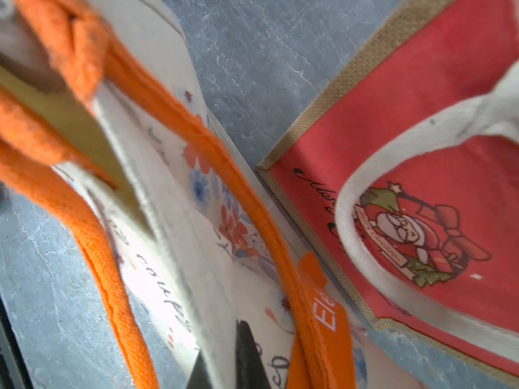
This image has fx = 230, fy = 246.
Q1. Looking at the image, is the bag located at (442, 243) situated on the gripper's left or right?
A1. In this image, the bag located at (442, 243) sits on the gripper's right.

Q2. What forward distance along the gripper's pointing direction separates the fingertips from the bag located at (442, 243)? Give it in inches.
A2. The bag located at (442, 243) lies ahead of the gripper tips, along the gripper axis, by 3.1 in.

